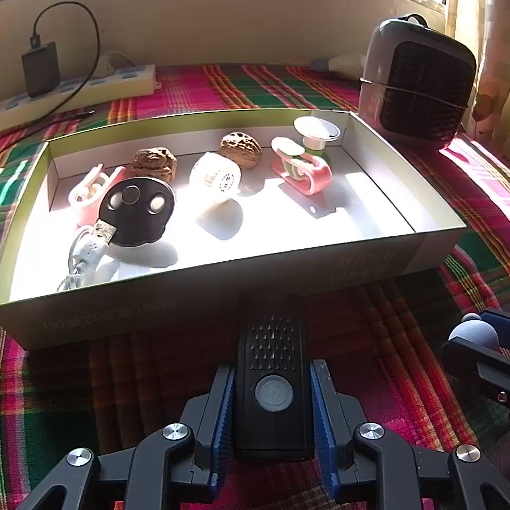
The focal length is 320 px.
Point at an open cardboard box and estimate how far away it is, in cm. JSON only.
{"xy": [219, 294], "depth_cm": 13.3}
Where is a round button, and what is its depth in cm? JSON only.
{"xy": [275, 383], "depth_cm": 10.7}
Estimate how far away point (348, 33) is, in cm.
43.2
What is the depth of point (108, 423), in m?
0.109
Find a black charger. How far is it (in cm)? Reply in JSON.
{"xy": [40, 70], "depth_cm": 24.9}
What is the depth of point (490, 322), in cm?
13.8
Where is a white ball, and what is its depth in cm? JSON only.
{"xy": [213, 178], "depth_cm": 17.3}
